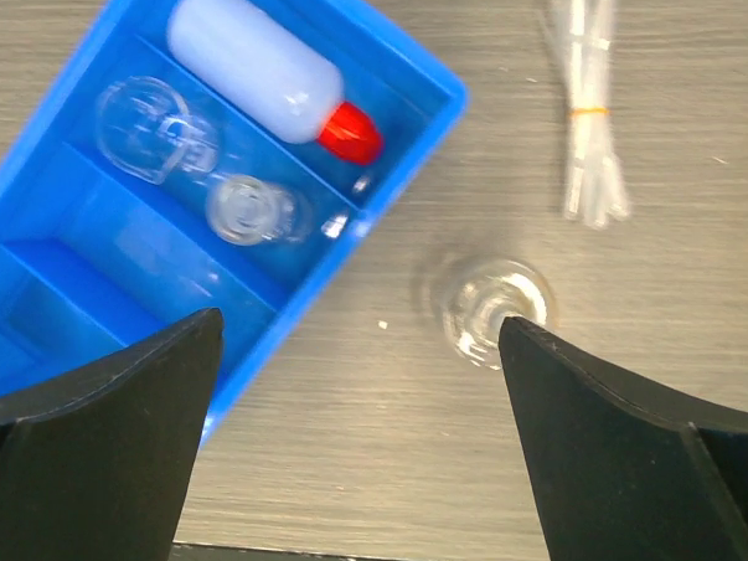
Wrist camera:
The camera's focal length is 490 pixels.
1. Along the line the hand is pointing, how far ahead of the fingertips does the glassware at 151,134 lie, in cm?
Close to 22.7 cm.
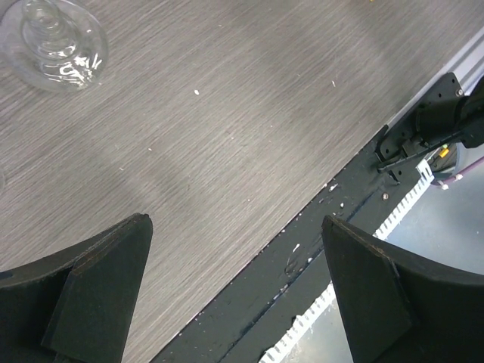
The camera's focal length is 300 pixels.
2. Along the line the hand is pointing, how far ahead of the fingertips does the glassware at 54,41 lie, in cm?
Close to 15.2 cm.
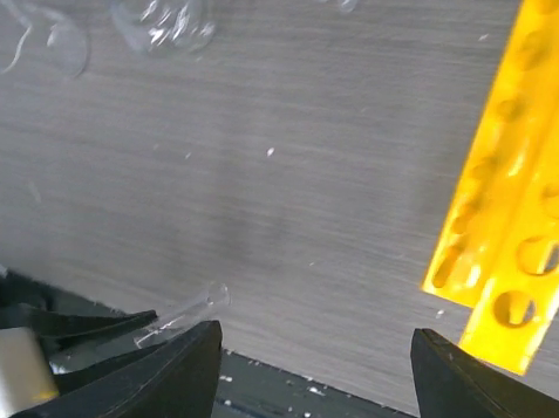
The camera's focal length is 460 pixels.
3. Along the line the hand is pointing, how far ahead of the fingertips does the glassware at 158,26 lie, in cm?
Close to 31.6 cm.
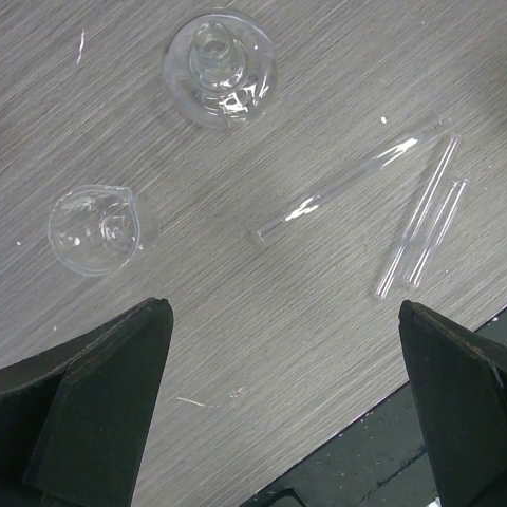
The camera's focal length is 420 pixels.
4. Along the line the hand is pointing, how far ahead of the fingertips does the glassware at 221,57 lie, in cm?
Close to 17.4 cm.
